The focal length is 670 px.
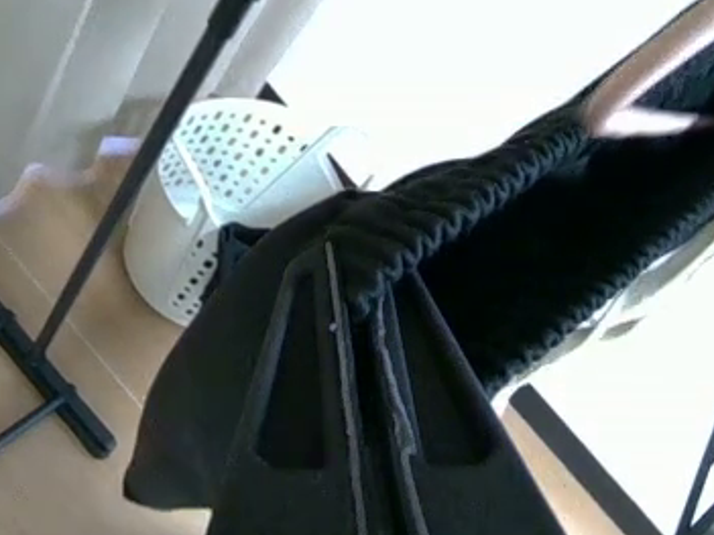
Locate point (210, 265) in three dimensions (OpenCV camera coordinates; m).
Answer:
(-0.251, -0.004, 1.110)

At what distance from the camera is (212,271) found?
1117 millimetres

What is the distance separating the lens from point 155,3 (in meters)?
0.99

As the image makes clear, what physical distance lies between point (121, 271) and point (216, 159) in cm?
29.6

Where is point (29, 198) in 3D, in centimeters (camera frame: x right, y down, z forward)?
(-64.7, -13.7, 126.2)

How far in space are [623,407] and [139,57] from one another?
126.4 centimetres

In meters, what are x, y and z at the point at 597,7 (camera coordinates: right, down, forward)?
(0.436, -0.478, 1.284)

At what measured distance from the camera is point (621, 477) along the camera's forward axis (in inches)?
64.37

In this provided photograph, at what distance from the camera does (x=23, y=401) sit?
103.2cm

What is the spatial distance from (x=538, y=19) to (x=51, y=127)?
0.93 meters

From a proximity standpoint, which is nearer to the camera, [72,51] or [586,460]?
[72,51]

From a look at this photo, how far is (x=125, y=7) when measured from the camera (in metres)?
0.95

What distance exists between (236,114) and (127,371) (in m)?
0.53

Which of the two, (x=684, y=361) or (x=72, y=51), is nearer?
(x=72, y=51)

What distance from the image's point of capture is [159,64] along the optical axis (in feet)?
3.78

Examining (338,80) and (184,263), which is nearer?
(184,263)

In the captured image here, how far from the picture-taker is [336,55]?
1.55m

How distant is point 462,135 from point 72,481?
1048 millimetres

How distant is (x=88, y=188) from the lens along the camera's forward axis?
4.470ft

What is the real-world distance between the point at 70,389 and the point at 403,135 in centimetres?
91.5

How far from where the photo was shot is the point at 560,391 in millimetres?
1615
